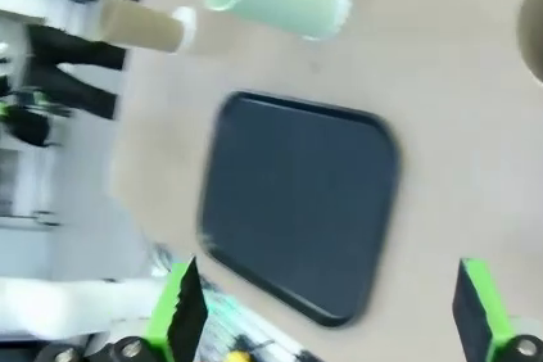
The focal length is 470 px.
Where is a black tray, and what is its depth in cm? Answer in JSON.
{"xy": [297, 206], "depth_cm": 60.3}
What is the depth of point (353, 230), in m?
0.538
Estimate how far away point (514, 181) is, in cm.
42.0
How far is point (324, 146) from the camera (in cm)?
58.1
